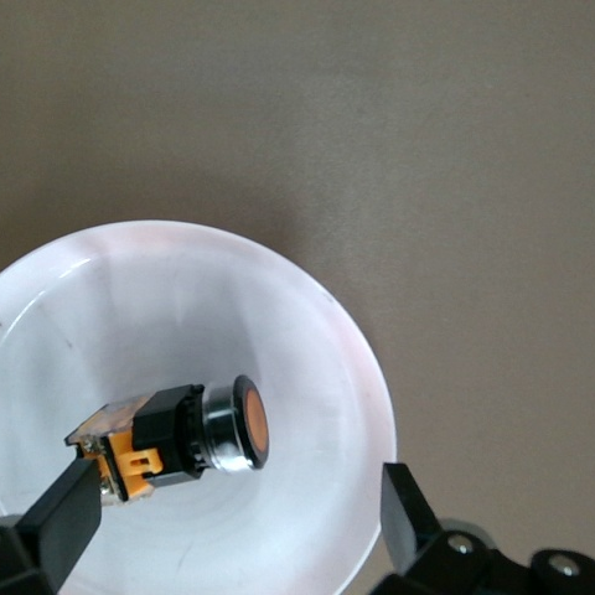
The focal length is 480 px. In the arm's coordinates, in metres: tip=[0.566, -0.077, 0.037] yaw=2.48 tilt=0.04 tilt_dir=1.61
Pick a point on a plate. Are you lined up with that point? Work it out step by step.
Plate: at (118, 310)
Spot straight below the gripper: (245, 468)
Error right in the image ≈ -0.052 m
Error up in the image ≈ 0.051 m
Image right, in the arm's axes = (cos(yaw), sin(yaw)) = (cos(2.48), sin(2.48)) = (-0.789, 0.614)
Image up, in the arm's axes = (-sin(yaw), cos(yaw)) = (-0.614, -0.789)
Move = error right × image right + error up × image up = -0.052 × (-0.789, 0.614) + 0.051 × (-0.614, -0.789) = (0.010, -0.072) m
Target = tip + move = (0.566, -0.077) + (0.010, -0.072) = (0.576, -0.149) m
Distance to move = √(0.010² + (-0.072)²) = 0.073 m
Lined up (within 0.02 m)? 0.073 ≥ 0.02, so no
